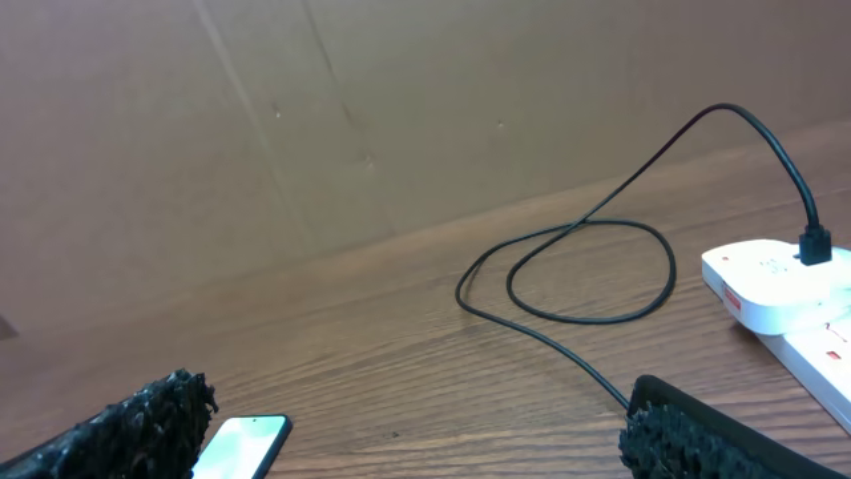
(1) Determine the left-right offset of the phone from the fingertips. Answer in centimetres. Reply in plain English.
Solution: To be in line with the phone, the fingertips should slide 15.1 centimetres to the left.
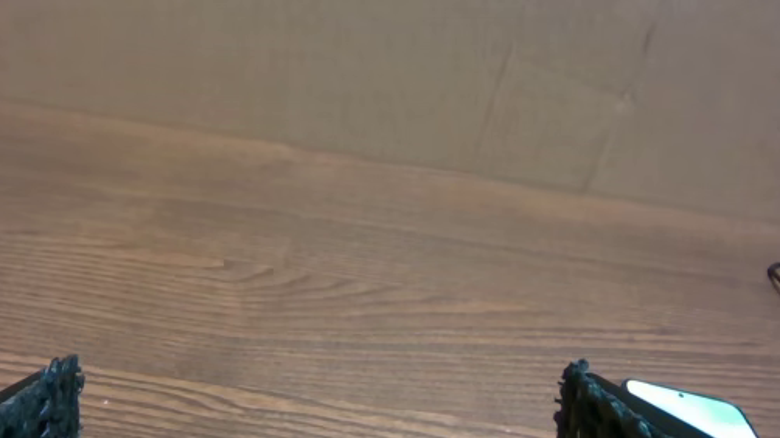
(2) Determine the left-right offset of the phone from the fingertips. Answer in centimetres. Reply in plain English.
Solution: To be in line with the phone, the fingertips should slide 24.6 centimetres to the right.
